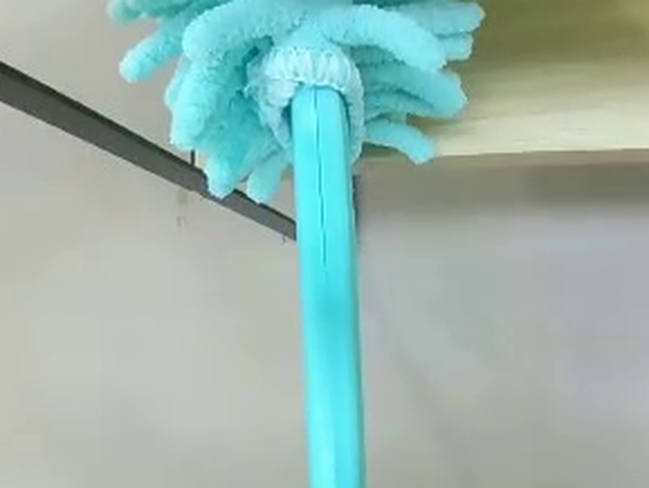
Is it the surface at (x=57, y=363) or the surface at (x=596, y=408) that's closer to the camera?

the surface at (x=596, y=408)

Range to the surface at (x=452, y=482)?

357 mm

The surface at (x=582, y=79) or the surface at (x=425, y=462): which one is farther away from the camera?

the surface at (x=425, y=462)

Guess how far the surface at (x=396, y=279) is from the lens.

377 mm

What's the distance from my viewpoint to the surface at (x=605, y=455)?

337 mm

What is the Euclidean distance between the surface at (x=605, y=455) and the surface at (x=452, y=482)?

70 mm

